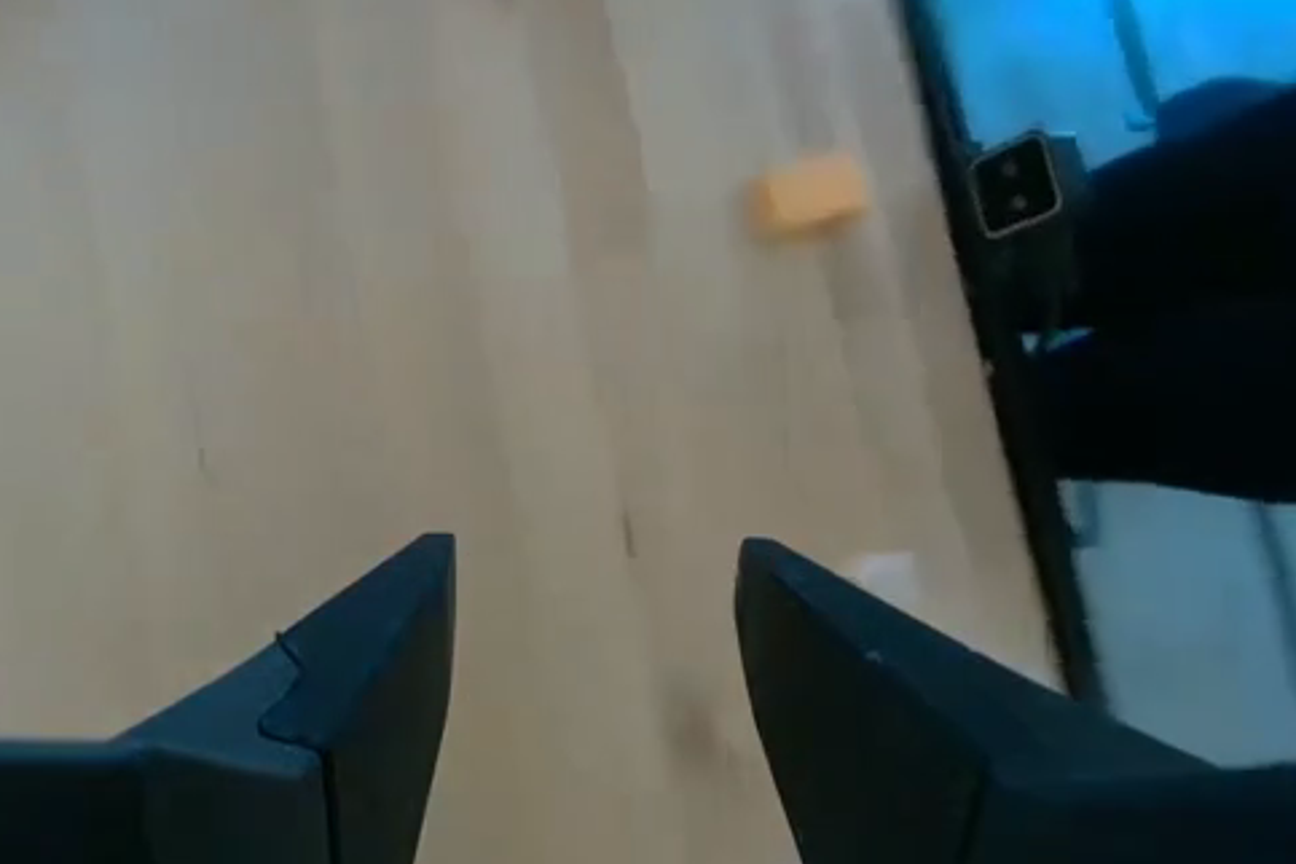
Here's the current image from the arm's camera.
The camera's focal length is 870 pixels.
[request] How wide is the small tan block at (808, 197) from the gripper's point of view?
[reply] 3.4 centimeters.
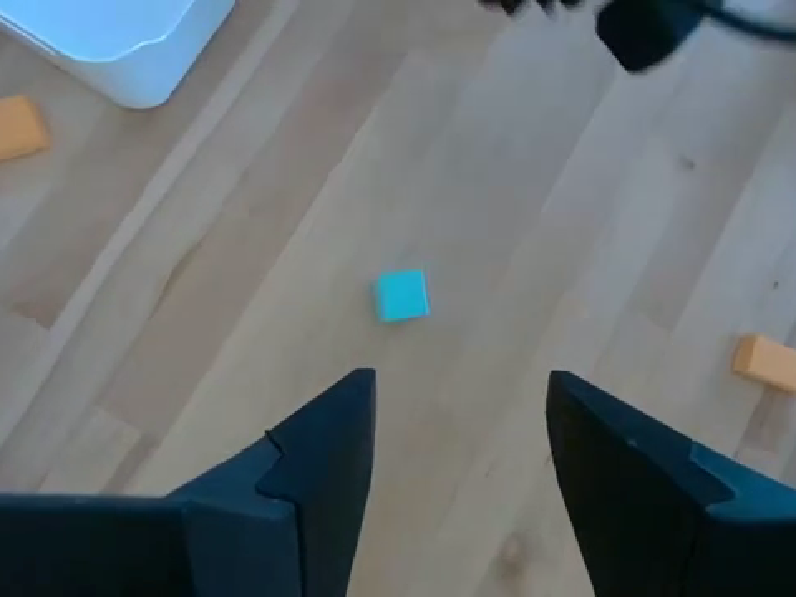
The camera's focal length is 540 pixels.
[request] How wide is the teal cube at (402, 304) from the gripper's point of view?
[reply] 3.5 centimeters.
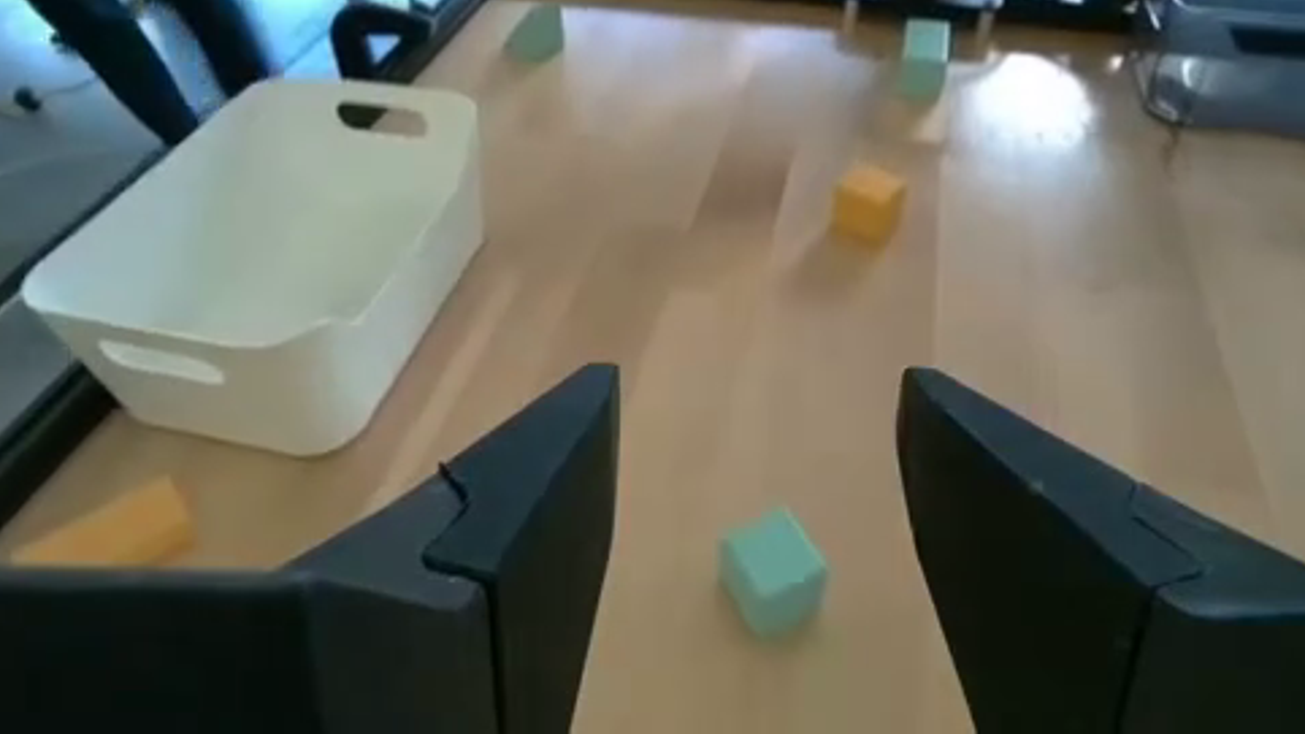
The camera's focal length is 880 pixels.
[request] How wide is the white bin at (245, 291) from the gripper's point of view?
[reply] 22.3 centimeters.
